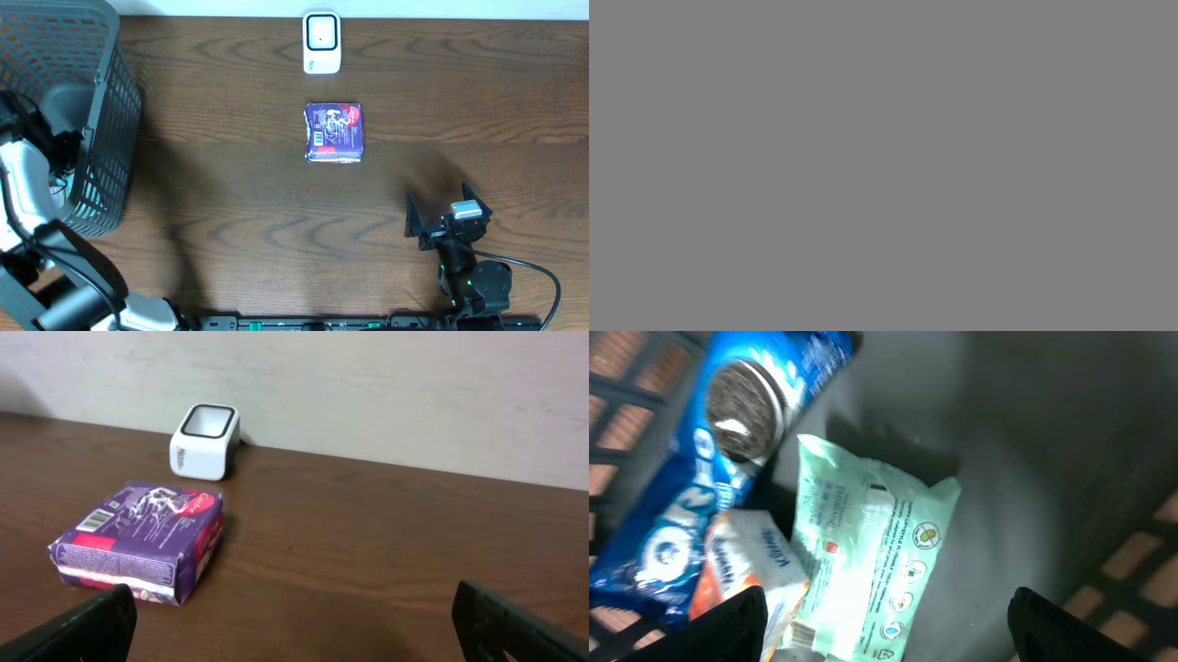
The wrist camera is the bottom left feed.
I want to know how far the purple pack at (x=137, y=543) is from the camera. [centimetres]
I'd estimate 26.6 cm.
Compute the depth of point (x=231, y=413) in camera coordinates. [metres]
0.501 m or so.
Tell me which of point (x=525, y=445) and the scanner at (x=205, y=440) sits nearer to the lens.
The scanner at (x=205, y=440) is nearer the lens.
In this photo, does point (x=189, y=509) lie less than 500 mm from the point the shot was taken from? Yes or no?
yes
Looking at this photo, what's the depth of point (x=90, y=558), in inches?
10.2 in or so.
